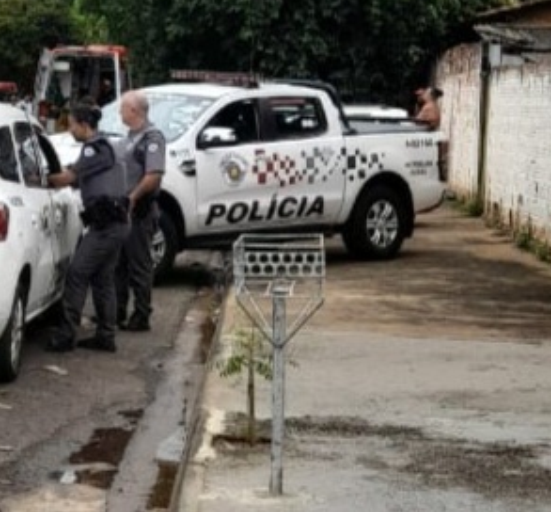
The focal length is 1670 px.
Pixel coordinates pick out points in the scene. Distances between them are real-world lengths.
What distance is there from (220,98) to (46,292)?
17.6 feet

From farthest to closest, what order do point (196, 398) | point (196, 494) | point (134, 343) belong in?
point (134, 343) → point (196, 398) → point (196, 494)

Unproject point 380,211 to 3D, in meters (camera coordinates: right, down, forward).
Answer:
(1.14, -0.48, 18.16)

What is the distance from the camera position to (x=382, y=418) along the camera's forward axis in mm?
9238

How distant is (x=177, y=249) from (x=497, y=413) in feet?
22.0

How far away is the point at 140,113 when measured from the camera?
1237 cm

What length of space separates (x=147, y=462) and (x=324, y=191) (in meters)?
8.93

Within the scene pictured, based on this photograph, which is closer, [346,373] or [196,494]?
[196,494]

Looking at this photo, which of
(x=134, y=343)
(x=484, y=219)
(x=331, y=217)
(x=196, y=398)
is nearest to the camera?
(x=196, y=398)

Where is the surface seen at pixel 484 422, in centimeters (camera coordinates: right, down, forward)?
(114, 91, 919)

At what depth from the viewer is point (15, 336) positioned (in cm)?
1008

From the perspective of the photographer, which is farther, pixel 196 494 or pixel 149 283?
pixel 149 283

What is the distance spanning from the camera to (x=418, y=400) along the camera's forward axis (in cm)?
985

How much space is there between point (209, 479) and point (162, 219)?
807 cm

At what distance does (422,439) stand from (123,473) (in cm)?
158

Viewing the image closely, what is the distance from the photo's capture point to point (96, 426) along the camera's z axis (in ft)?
30.4

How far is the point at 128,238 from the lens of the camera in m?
12.4

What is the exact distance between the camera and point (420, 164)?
61.1 feet

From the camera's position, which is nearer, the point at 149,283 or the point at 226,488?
the point at 226,488

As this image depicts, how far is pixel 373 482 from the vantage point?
25.0ft

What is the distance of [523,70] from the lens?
21.0 metres

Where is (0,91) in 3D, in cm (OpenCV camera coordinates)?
(-299, -180, 1809)

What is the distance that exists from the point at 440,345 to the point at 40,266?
3.09 meters
